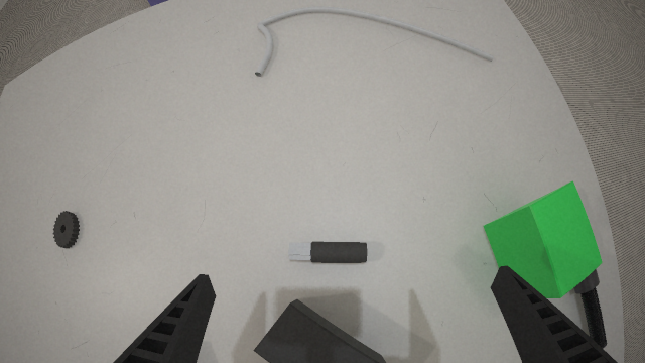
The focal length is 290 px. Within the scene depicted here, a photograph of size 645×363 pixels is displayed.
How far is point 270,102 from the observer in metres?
0.24

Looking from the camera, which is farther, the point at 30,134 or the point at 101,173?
the point at 30,134

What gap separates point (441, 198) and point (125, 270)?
261 millimetres

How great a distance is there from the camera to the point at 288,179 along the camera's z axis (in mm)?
219

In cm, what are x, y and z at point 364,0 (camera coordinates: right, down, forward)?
(4.7, -20.1, 28.4)

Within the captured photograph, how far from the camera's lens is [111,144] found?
0.781ft

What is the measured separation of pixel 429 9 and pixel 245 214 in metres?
0.29

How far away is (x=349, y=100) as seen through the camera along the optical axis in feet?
0.79

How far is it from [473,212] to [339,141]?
0.12m

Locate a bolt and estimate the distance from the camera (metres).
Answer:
(593, 308), 0.155 metres

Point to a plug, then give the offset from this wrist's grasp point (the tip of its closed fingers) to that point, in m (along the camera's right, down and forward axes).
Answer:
(329, 252), offset (-0.007, 0.013, 0.103)

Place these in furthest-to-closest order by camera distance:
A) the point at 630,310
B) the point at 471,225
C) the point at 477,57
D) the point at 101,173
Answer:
the point at 630,310 → the point at 477,57 → the point at 101,173 → the point at 471,225

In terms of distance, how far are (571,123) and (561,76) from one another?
1224 mm

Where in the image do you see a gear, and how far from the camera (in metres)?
[66,229], 0.203 metres

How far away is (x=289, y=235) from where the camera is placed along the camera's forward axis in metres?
0.21

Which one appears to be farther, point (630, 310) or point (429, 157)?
point (630, 310)

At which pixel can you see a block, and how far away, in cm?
(311, 340), 14.9 cm

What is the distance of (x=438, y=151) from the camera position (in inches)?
8.74

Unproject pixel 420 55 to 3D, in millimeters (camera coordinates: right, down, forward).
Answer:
(94, -120, 254)

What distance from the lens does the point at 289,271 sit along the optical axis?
19.7 cm

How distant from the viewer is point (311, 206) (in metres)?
0.21
